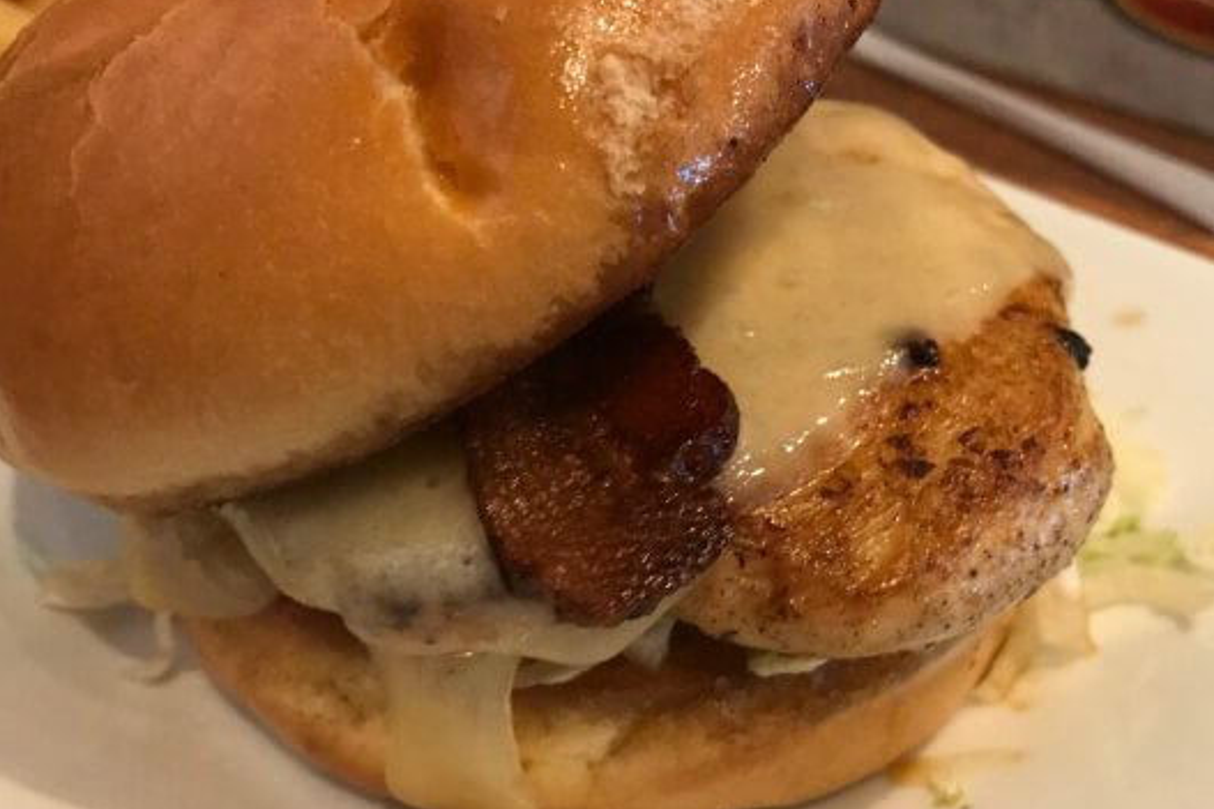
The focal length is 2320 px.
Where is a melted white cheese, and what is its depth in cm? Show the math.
Position in the image: (795, 395)
Edge pixels: (381, 658), (968, 174)
Span in the image = √((968 − 381)² + (658 − 174)²) = 761 px
True span ≈ 9.9 cm
Distance from the camera = focal length × true span / span in the image = 2320 × 9.9 / 761 = 30.2 cm
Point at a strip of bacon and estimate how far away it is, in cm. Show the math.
Position in the image: (604, 469)
Edge pixels: (570, 621), (643, 300)
Span in the image = √((643 − 570)² + (621 − 300)²) = 329 px
True span ≈ 4.0 cm
Distance from the camera = focal length × true span / span in the image = 2320 × 4.0 / 329 = 28.2 cm
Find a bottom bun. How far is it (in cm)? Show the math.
Position in the image: (613, 717)
Edge pixels: (213, 676), (931, 731)
Span in the image = √((931 − 213)² + (731 − 676)²) = 720 px
True span ≈ 9.5 cm
Distance from the camera = focal length × true span / span in the image = 2320 × 9.5 / 720 = 30.6 cm
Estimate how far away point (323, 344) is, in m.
0.263
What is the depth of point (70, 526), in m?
0.358
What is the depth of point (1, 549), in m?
0.354
